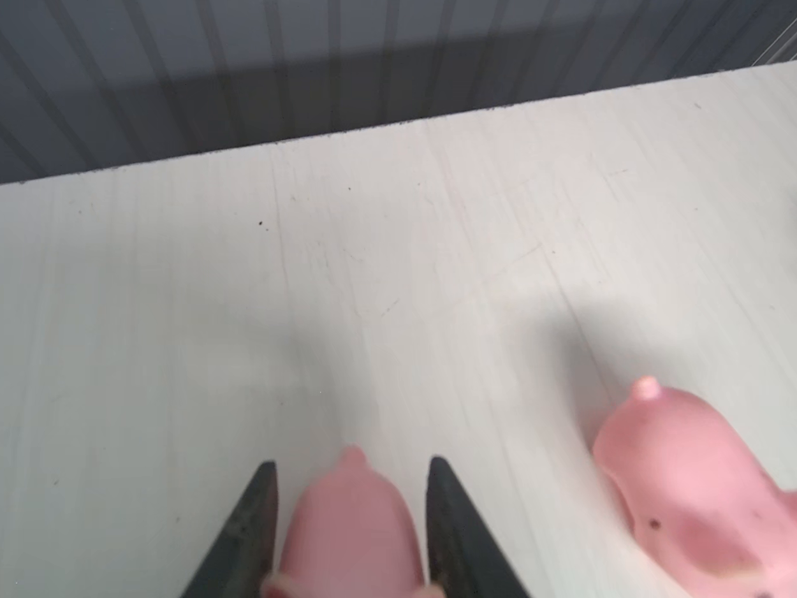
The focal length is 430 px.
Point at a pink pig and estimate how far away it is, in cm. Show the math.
Location: (731, 533)
Opposite edges: (661, 566), (747, 448)
Size in the image = sqrt((747 - 661)^2 + (566 - 448)^2) = 146 px
Actual size ≈ 3.2 cm
Distance from the camera = focal length * actual size / size in the image = 430 * 3.2 / 146 = 9.4 cm
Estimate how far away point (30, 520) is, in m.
0.110
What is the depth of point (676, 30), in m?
0.505
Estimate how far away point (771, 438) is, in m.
0.122
